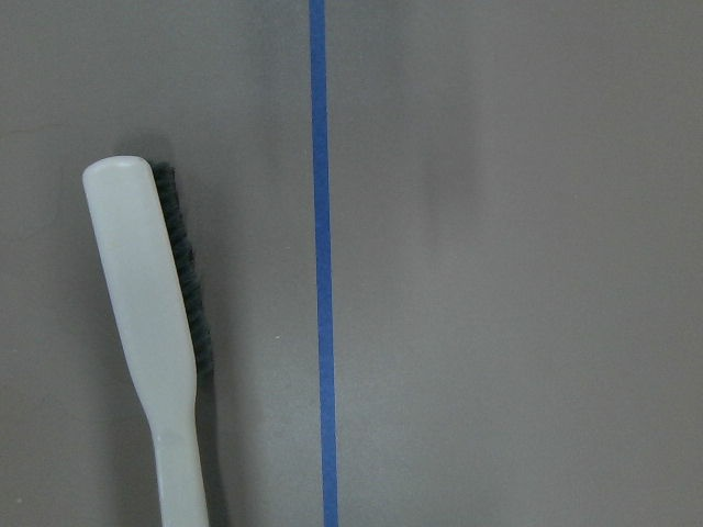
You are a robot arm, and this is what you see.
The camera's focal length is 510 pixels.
Depth of pixel 368,502 from the viewer?
(1) 352 millimetres (2) 3674 millimetres (3) 1681 millimetres (4) 769 millimetres
Answer:
1
I'd like the distance from the camera to pixel 1,282.
(1) 164 millimetres (2) 330 millimetres
Answer:
2
How far do you reckon pixel 368,502 is from pixel 531,313?
(1) 113 millimetres (2) 172 millimetres
Answer:
2
What's the distance to pixel 531,313 from the camera position?
(1) 94 millimetres (2) 181 millimetres (3) 49 millimetres (4) 348 millimetres
Answer:
4
